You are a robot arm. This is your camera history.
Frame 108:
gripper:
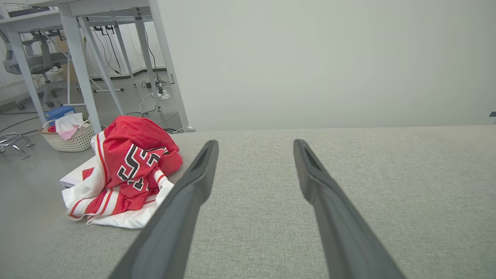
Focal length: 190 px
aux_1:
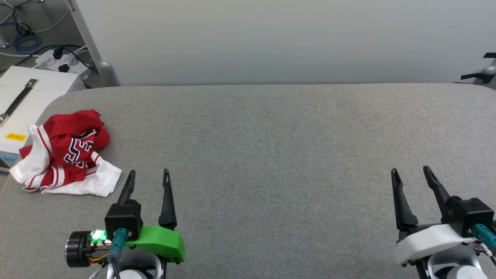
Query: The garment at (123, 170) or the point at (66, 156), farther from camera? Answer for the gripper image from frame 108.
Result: the point at (66, 156)
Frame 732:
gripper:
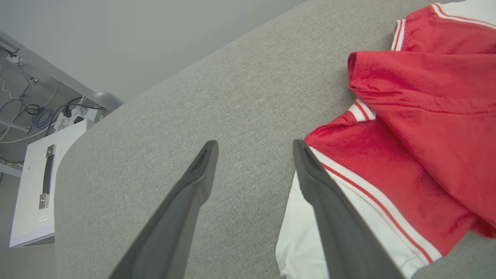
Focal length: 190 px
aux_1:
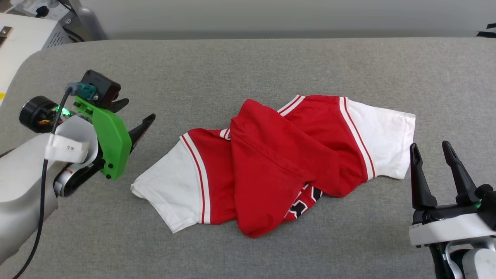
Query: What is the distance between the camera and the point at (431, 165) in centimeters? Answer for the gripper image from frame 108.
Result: approx. 31.0 cm
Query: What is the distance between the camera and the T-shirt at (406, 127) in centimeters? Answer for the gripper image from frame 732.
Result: approx. 18.0 cm
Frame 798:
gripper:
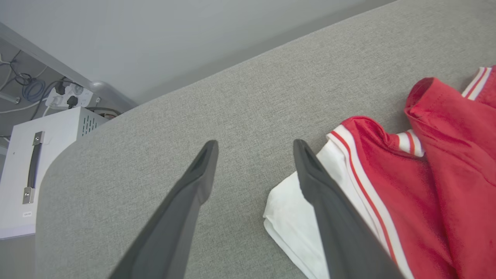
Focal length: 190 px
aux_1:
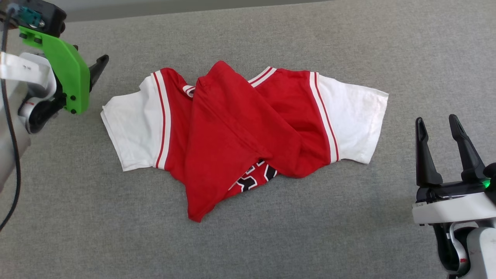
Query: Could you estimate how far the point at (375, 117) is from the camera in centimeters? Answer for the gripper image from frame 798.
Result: approx. 20.4 cm
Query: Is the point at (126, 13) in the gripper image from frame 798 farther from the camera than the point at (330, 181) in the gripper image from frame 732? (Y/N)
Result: Y
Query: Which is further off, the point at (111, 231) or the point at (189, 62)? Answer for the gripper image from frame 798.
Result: the point at (189, 62)
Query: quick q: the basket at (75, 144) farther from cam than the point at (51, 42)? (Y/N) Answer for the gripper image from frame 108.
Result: N
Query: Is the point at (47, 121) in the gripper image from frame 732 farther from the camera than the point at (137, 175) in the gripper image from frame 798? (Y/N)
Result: Y
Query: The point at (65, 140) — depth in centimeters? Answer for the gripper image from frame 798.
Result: approx. 49.8 cm
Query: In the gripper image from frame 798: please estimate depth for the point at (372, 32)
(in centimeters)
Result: approx. 25.7 cm
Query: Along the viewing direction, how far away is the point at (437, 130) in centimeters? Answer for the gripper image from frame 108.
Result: approx. 42.5 cm
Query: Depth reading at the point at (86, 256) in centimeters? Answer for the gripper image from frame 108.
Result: approx. 23.3 cm
